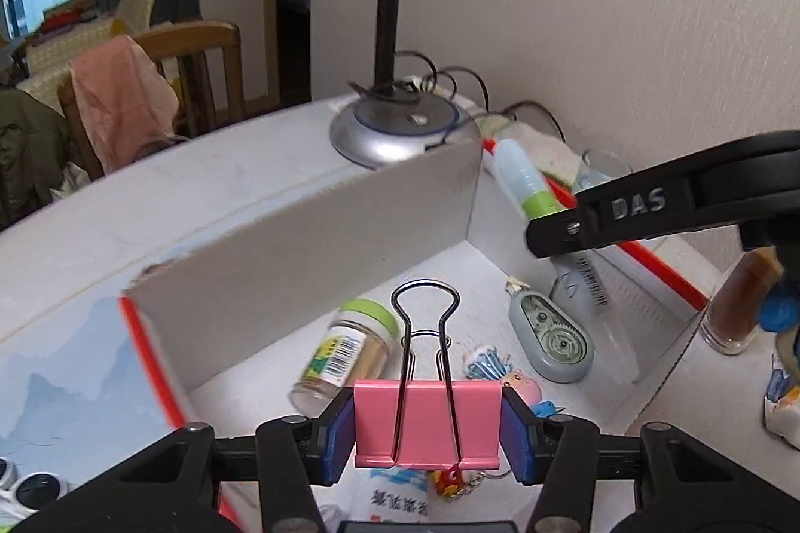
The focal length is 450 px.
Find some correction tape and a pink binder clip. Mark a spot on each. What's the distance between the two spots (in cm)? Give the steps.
Correction tape: pixel (552, 335), depth ≈ 33.0 cm
Pink binder clip: pixel (426, 425), depth ≈ 13.8 cm
Difference in the image plane ≈ 9.5 cm
Depth difference = 33.0 − 13.8 = 19.2 cm
Distance = √(difference in the image plane² + depth difference²) = √(9.5² + 19.2²) = 21.4 cm
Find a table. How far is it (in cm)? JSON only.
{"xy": [133, 227], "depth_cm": 38.3}
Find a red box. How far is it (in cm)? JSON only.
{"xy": [151, 353], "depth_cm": 18.5}
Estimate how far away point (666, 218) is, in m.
0.10
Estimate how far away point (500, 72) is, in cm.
62.9
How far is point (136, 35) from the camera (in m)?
0.73
